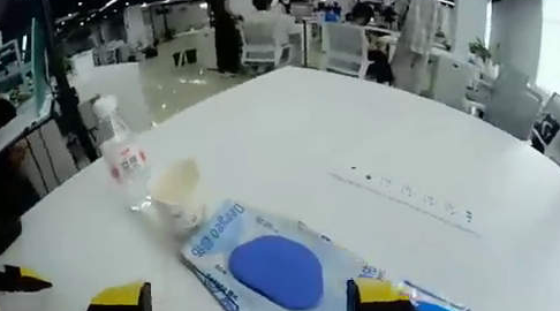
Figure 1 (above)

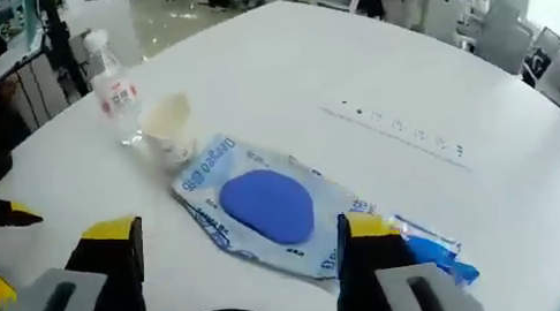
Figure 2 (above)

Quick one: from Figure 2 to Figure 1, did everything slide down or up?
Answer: down
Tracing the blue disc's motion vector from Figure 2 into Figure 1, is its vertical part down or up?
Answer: down
